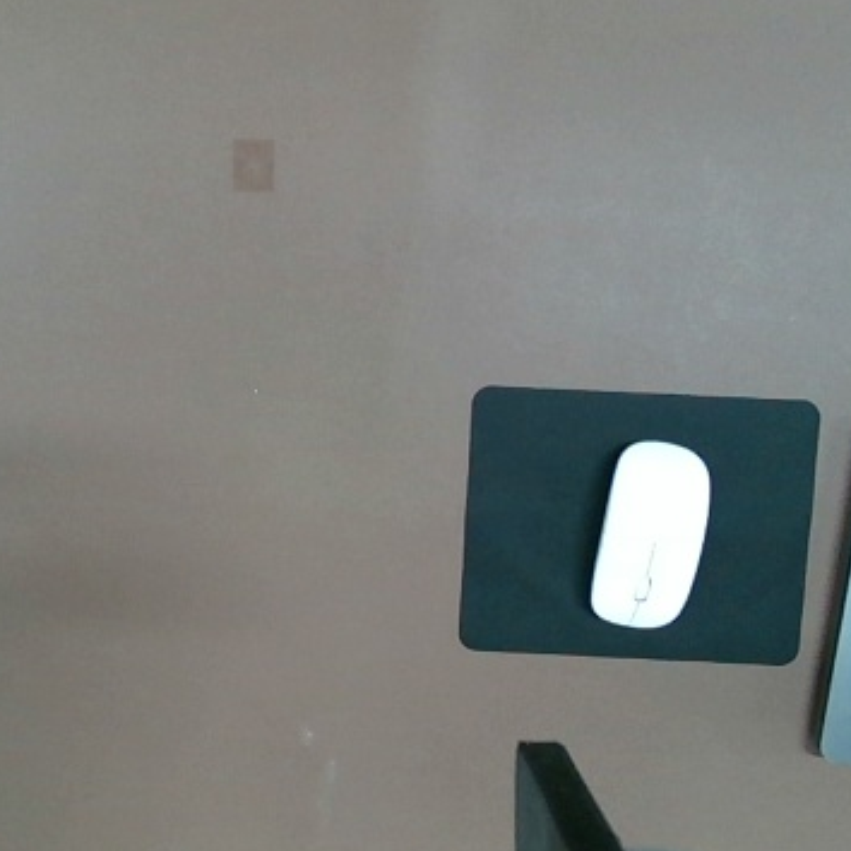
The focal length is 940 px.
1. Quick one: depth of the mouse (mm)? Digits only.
551
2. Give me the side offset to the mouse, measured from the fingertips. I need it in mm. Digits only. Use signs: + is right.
217
